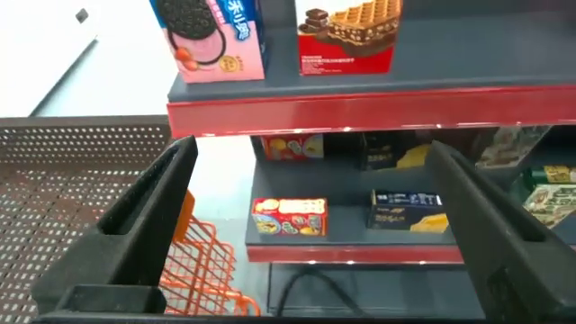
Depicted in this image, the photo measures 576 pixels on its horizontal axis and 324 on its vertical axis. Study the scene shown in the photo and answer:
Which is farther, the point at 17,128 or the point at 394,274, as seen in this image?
the point at 394,274

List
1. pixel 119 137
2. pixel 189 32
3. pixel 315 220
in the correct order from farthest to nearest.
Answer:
1. pixel 315 220
2. pixel 119 137
3. pixel 189 32

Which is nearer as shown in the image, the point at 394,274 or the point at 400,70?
the point at 400,70

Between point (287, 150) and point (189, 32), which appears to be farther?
point (287, 150)

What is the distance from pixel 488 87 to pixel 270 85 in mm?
225

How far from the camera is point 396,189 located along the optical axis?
2.430ft

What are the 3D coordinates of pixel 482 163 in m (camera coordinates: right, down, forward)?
(0.479, -0.006, 0.719)

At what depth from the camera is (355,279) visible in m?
1.050

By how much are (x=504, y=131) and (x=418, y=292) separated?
24.77 inches

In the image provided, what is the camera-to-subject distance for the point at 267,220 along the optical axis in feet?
2.233

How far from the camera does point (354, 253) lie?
70.3 centimetres

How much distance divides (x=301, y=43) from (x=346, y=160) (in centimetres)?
54.5

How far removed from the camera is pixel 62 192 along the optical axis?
1.452 feet

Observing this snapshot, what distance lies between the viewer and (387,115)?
31.4cm

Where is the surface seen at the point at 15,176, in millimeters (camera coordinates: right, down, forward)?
(-439, 18, 468)

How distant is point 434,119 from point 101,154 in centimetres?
45.5

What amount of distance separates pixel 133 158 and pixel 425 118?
0.399 metres

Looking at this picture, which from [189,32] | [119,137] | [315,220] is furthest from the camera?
[315,220]

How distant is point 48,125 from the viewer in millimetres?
412

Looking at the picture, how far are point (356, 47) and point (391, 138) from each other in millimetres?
435

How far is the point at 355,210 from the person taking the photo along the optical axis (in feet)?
2.408

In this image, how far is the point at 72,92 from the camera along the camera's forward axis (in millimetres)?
2027

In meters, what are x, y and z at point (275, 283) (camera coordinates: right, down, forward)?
(-0.045, 0.435, 1.081)
